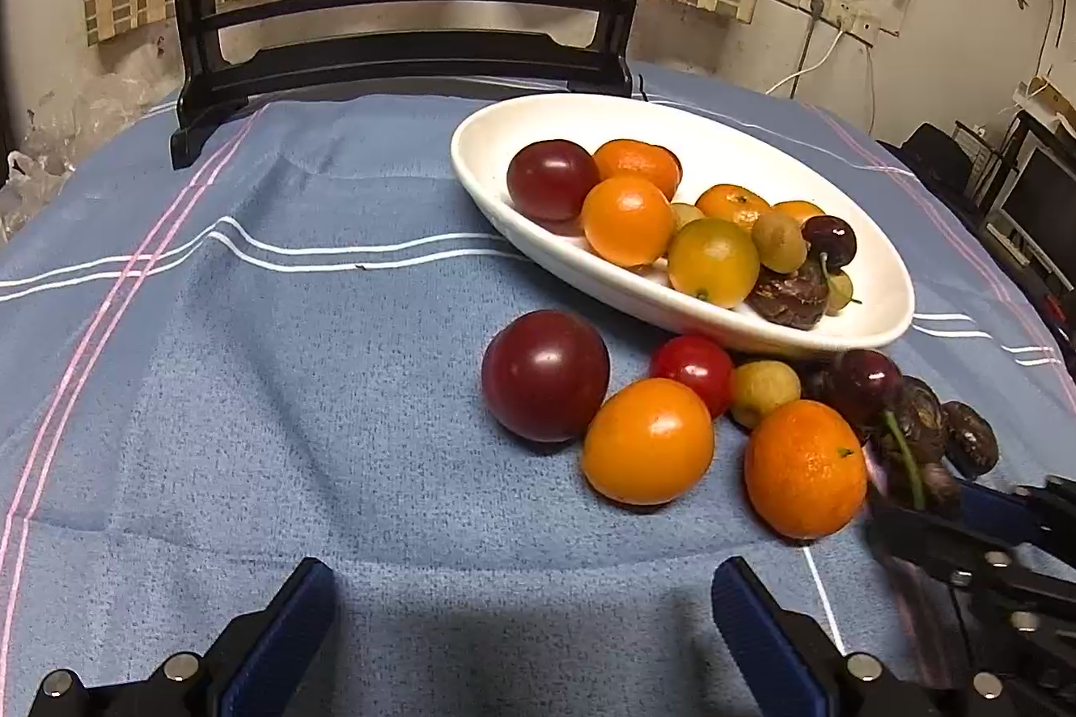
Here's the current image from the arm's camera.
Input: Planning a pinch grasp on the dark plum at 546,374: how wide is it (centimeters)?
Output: 3.6 centimeters.
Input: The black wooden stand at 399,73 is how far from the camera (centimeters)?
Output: 31.3 centimeters.
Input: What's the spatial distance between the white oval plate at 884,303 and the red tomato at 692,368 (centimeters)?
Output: 14.8 centimeters.
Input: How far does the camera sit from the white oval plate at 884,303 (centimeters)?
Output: 19.9 centimeters.
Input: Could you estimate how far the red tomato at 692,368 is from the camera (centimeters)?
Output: 15.1 centimeters.
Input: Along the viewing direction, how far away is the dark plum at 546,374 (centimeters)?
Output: 13.4 centimeters.
